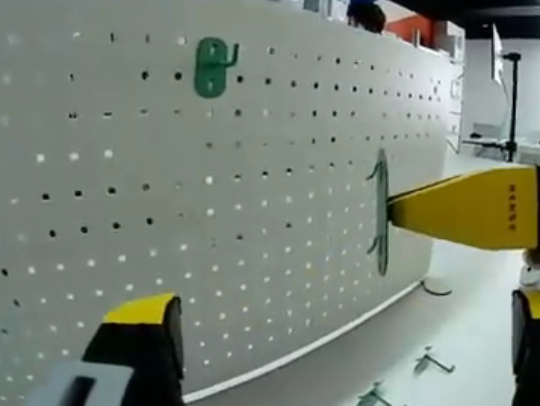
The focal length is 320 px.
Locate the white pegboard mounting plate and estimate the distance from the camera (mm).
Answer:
(83, 218), 203 mm

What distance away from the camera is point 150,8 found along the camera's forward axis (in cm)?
18.3

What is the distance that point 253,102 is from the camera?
248 millimetres

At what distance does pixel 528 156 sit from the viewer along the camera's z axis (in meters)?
2.707

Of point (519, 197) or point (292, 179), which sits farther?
point (292, 179)

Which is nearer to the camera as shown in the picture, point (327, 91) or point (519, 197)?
point (519, 197)

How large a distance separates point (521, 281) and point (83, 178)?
631mm

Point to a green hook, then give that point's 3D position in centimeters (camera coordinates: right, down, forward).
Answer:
[214, 65], at (-4.5, -9.8, 22.1)

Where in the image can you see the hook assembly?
(380, 214)

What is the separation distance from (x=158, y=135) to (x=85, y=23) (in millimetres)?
96

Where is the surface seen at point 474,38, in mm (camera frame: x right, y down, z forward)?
(3271, -2647, 3936)

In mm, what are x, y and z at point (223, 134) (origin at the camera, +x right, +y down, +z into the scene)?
(-37, -52, 244)

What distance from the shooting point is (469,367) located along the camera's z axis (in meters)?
0.296

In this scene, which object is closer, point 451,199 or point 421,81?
point 451,199

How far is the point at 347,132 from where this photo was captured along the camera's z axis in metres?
0.312

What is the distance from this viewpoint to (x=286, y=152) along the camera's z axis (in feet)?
0.919

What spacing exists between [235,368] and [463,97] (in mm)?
5349

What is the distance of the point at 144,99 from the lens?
204mm

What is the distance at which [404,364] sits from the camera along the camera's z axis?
32.8 centimetres

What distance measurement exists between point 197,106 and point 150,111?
3.6cm
